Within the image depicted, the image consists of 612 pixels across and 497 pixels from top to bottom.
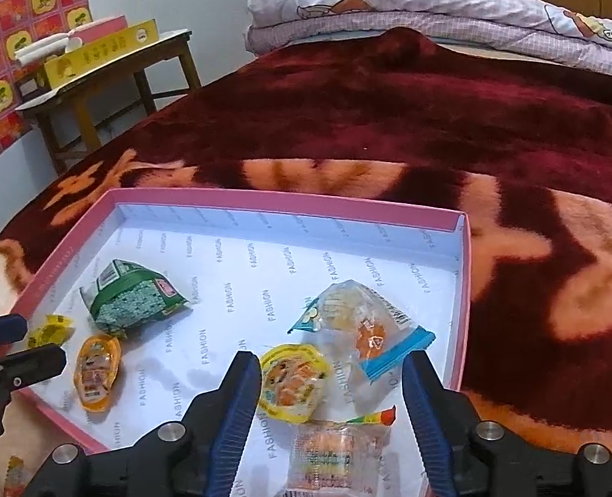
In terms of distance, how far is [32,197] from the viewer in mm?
1136

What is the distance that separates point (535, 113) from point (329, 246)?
349 millimetres

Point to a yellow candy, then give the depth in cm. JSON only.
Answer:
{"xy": [49, 330], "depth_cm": 20.8}

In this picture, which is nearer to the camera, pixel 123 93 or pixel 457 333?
pixel 457 333

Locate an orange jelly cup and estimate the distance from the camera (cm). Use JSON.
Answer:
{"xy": [95, 371], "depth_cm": 17.8}

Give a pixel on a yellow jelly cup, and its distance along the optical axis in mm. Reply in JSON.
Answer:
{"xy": [294, 383], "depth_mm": 153}

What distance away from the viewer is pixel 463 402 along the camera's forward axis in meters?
0.08

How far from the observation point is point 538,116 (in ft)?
1.23

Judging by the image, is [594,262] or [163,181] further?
[163,181]

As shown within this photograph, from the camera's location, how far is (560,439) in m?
0.12

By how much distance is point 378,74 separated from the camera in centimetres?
51.6

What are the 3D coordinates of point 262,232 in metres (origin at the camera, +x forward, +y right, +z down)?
(0.254, -0.030, -0.011)

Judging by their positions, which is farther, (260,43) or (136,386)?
(260,43)

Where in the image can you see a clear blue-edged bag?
[363,324]

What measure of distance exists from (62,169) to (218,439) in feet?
4.96

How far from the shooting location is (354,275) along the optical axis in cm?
21.4

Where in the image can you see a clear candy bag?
[336, 463]

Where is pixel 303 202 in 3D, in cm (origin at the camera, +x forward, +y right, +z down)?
(22.9, -0.2, -2.8)

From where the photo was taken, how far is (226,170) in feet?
0.96

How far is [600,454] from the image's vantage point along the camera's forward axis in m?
0.05

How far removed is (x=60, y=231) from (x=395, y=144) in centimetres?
34.4

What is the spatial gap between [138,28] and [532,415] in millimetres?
1498

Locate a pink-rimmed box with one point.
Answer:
(461,294)
